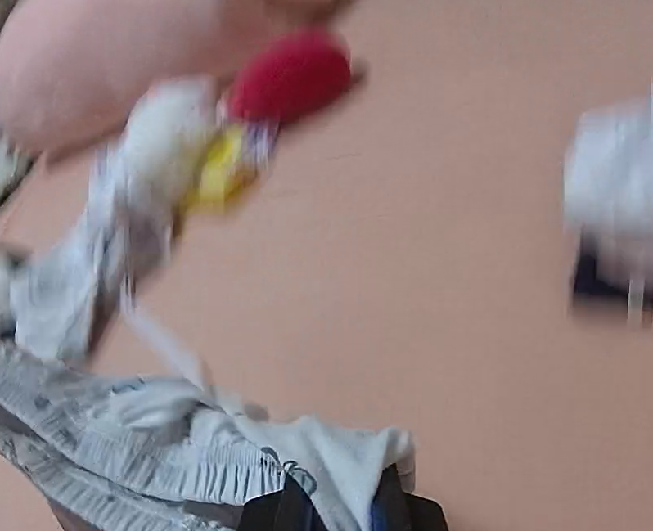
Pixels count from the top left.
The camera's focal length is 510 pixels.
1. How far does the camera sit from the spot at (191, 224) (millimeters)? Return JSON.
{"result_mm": 613}
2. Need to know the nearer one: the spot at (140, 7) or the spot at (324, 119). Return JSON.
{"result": "spot at (324, 119)"}
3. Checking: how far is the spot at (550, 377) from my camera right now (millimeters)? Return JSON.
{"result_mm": 301}
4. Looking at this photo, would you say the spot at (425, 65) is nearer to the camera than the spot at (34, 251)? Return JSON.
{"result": true}
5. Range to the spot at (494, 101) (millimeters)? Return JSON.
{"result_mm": 523}
